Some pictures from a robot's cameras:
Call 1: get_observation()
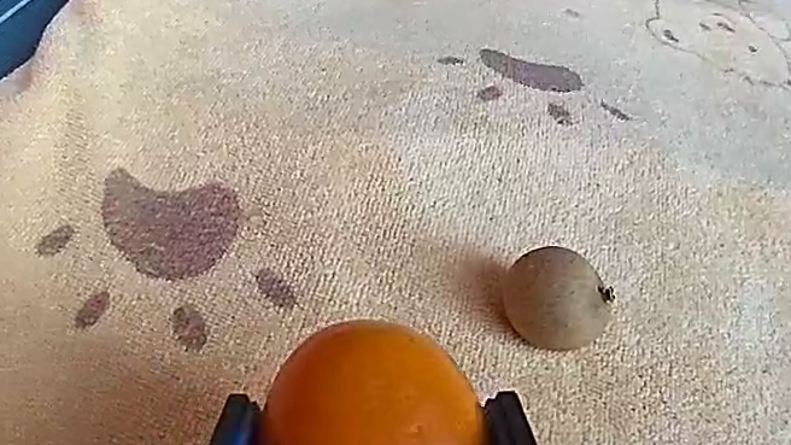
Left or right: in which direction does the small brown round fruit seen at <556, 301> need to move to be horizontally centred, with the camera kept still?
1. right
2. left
2.
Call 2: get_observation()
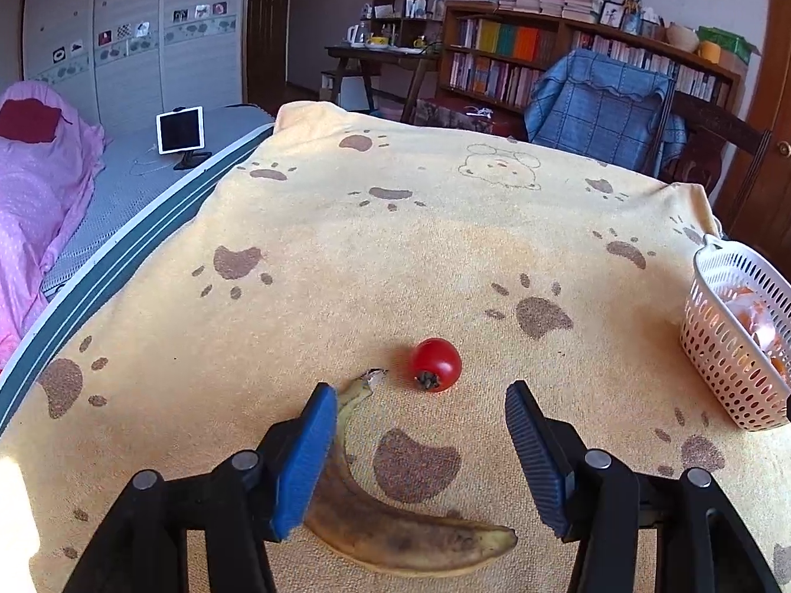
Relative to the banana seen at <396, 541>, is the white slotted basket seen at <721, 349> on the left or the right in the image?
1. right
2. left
1.
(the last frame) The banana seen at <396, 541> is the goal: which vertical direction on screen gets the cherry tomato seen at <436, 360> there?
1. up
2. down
2.
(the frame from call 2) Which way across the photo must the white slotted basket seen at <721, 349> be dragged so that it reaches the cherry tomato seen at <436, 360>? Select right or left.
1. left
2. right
1.
